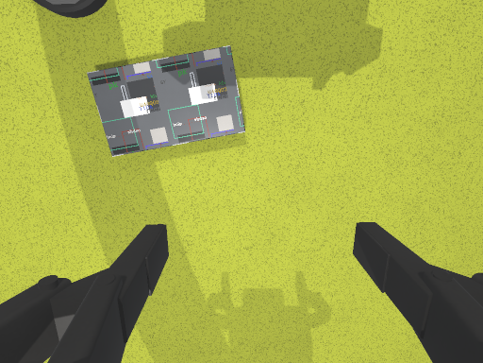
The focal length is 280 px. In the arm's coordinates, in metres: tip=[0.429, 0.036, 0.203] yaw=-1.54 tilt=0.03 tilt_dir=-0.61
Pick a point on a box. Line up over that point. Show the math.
Box: pixel (168, 100)
Spot straight below the gripper: (242, 155)
Gap right in the image ~ -0.075 m
Gap up in the image ~ 0.061 m
Image right, in the arm's axes = (cos(yaw), sin(yaw)) = (cos(-1.54), sin(-1.54)) = (0.031, -1.000)
Image up, in the arm's axes = (-sin(yaw), cos(yaw)) = (1.000, 0.031)
Move = gap right * image right + gap up * image up = -0.075 * (0.031, -1.000) + 0.061 * (1.000, 0.031) = (0.059, 0.077) m
New position = tip + move = (0.429, 0.036) + (0.059, 0.077) = (0.488, 0.113) m
Length of the move = sqrt(0.059**2 + 0.077**2) = 0.097 m
Lined up already (within 0.02 m)? 0.097 >= 0.02, so no
